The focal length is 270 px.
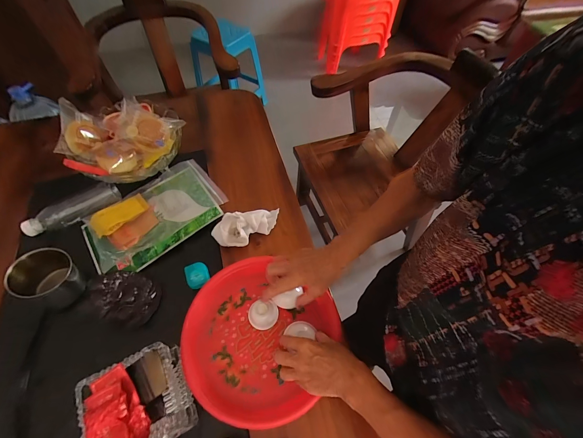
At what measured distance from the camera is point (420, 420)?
28.6cm

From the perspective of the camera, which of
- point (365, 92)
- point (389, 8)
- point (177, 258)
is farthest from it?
point (389, 8)

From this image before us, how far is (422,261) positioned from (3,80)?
1.884m

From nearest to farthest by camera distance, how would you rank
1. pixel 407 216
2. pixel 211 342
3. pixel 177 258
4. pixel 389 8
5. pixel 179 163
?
pixel 407 216 < pixel 211 342 < pixel 177 258 < pixel 179 163 < pixel 389 8

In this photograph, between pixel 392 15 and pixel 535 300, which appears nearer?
pixel 535 300

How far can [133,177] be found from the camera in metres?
0.544

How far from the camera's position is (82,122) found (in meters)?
0.563

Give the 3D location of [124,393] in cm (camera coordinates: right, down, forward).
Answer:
(-22.7, 23.8, 36.3)

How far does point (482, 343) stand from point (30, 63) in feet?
5.829

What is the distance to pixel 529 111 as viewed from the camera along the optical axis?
0.193m

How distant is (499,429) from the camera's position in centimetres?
21.3

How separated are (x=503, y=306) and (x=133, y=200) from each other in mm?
645

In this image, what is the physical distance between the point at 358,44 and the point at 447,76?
1.212 m

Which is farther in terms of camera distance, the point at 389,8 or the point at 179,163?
the point at 389,8

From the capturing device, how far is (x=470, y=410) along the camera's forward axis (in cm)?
23.1

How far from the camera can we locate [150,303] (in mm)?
487

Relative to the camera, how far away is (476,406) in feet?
0.738

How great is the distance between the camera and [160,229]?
55.5 centimetres

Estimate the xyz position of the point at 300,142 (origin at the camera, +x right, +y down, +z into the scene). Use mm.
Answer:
(66, -551, 1932)

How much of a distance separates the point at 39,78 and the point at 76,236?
1.165 metres

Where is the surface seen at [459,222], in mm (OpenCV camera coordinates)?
(169, 3, 269)

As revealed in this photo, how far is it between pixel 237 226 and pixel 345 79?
0.745m

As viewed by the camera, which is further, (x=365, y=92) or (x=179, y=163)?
(x=365, y=92)
